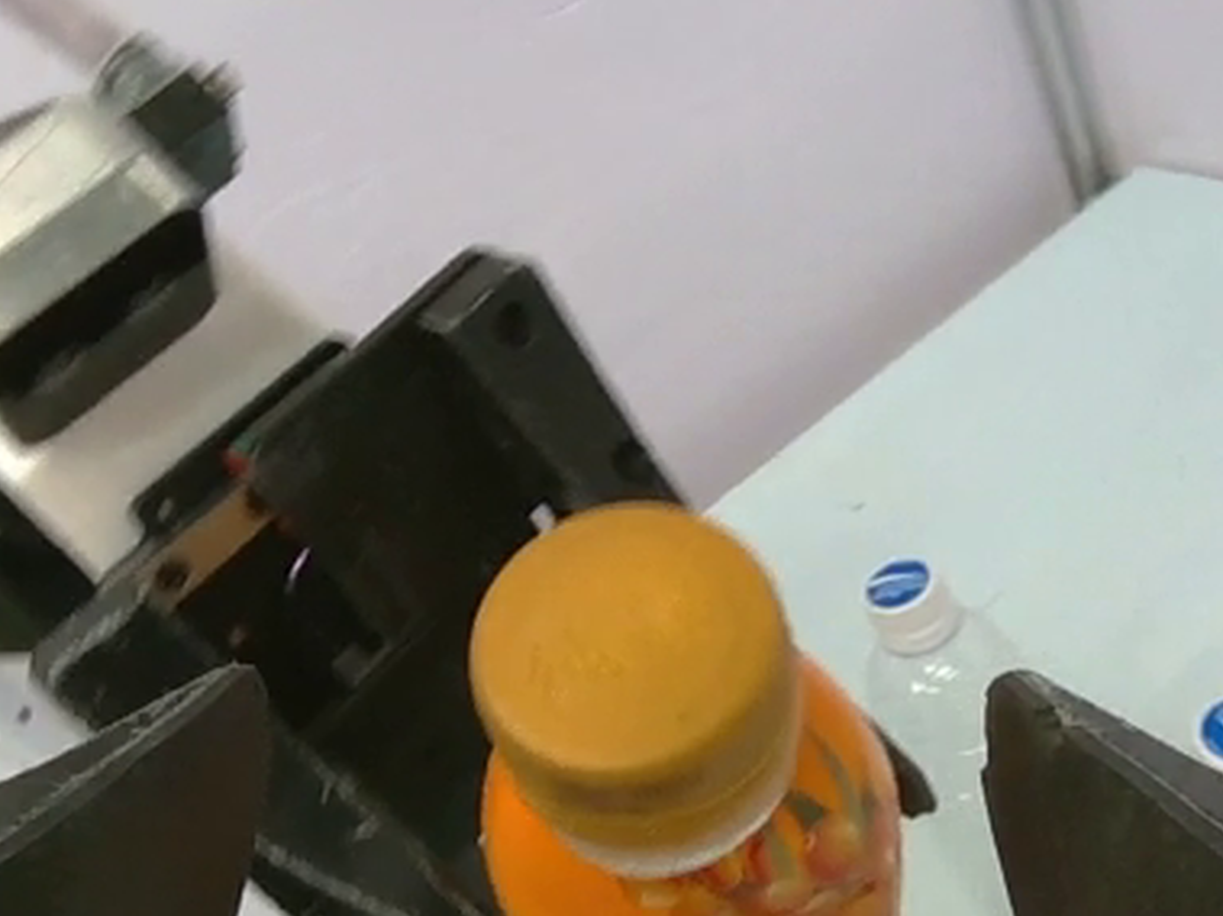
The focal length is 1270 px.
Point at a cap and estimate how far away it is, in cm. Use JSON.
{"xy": [914, 614], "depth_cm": 45.1}
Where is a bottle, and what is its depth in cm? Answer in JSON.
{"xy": [692, 824], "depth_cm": 14.7}
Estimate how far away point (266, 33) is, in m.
0.712
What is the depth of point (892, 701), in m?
0.482
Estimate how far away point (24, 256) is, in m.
0.166
